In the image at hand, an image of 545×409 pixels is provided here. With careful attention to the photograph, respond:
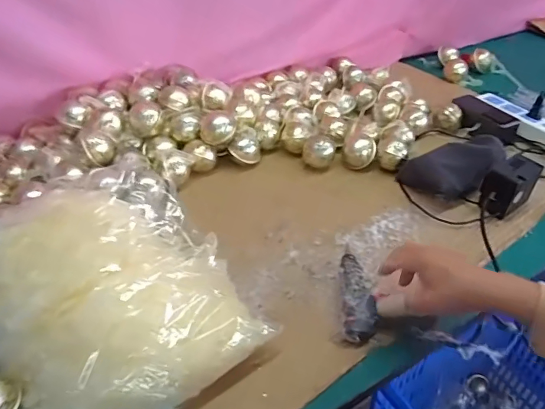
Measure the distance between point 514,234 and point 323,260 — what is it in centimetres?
31.0

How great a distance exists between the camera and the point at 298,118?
812 mm

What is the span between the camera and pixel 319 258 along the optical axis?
0.593 m

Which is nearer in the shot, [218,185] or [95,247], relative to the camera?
[95,247]

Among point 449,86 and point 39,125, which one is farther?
point 449,86

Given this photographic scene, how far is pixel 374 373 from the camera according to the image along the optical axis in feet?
1.545

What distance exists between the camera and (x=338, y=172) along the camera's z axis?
2.516 ft

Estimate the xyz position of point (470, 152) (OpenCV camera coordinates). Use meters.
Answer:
(0.331, -0.087, 0.709)

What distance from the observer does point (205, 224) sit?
0.720 metres

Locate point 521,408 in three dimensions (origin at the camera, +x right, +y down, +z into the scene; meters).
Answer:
(0.733, 0.600, 1.237)

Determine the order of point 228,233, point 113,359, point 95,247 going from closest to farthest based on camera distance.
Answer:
1. point 113,359
2. point 95,247
3. point 228,233

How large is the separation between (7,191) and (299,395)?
0.518 metres

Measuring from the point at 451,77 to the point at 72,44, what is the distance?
865 millimetres

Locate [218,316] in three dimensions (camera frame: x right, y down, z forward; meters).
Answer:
(-0.055, 0.115, 0.455)

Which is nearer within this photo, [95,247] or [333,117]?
[95,247]

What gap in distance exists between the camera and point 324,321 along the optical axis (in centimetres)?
52.0

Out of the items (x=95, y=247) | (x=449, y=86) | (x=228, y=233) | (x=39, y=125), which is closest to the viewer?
(x=95, y=247)

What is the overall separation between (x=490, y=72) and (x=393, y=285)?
91.2cm

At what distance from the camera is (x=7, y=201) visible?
661 mm

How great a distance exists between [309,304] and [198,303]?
14.6 cm

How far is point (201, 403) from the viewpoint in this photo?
43.6 centimetres

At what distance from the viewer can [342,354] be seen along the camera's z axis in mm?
481

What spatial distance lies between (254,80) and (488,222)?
558mm
